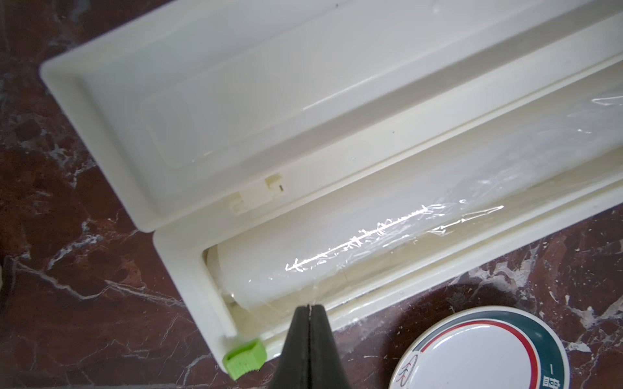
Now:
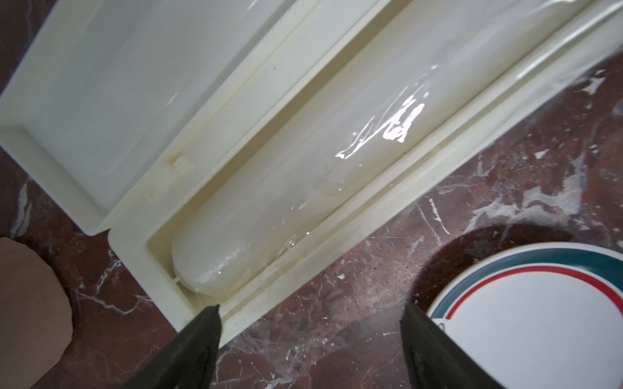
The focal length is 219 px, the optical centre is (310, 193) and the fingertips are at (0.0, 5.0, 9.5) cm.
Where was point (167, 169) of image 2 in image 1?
[265, 188]
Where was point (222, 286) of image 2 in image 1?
[265, 302]
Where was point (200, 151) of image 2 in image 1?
[295, 179]
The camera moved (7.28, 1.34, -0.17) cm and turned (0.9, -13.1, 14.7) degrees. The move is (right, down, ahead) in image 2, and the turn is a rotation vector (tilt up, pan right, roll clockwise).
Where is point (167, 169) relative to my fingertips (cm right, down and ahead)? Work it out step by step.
In image 1: (265, 188)
Lens distortion: small
Corrected for the turn = (265, 188) rotated by (-0.9, 13.1, -14.7) degrees = (316, 197)
Shift in x = 316 - 167 = 149 px
Pixels from centre = 316 - 310 = 6 px
Depth = (focal length × move right - pixels from centre × move ahead) / shift = (219 × 7.28 - 6 × (-0.17)) / 149 = (1594.32 - (-1.02)) / 149 = 1595.34 / 149 = 10.7 cm
Right of the camera = (x - centre x) × depth / focal length = (167 - 310) × 10.7 / 219 = -7.0 cm
Down from the camera = (y - centre y) × depth / focal length = (169 - 193) × 10.7 / 219 = -1.2 cm
From the fingertips = (right, down, depth) - fingertips = (-7.0, -1.2, 10.7) - (0.0, 5.0, 9.5) = (-7.0, -6.2, 1.2) cm
If I closed now, would that point be between the fingertips? no
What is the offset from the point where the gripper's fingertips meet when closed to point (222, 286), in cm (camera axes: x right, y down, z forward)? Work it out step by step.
In image 1: (265, 302)
Lens distortion: small
Corrected for the turn = (265, 302) rotated by (-0.9, 13.1, -14.7) degrees = (344, 307)
Shift in x = 344 - 222 = 122 px
Pixels from centre = 344 - 310 = 34 px
Depth = (focal length × move right - pixels from centre × move ahead) / shift = (219 × 7.28 - 34 × (-0.17)) / 122 = (1594.32 - (-5.78)) / 122 = 1600.1 / 122 = 13.1 cm
Right of the camera ≈ -5.3 cm
Down from the camera ≈ 5.2 cm
From the fingertips = (right, down, depth) - fingertips = (-5.3, 5.2, 13.1) - (0.0, 5.0, 9.5) = (-5.3, 0.2, 3.6) cm
If I closed now, would that point be between the fingertips? no
